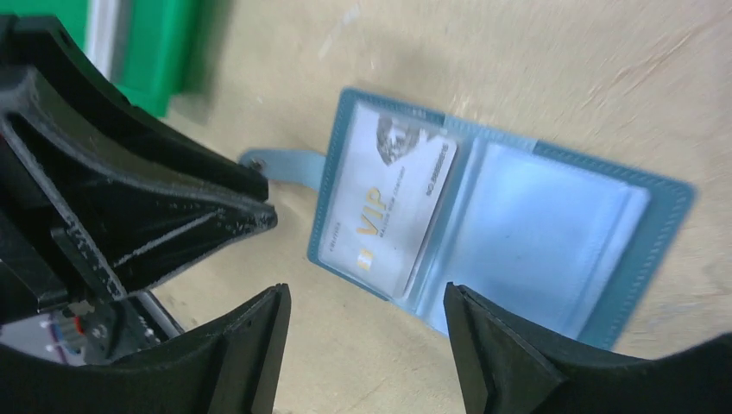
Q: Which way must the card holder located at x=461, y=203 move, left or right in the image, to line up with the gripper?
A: left
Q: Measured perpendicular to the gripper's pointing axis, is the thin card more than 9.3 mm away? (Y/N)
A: Y
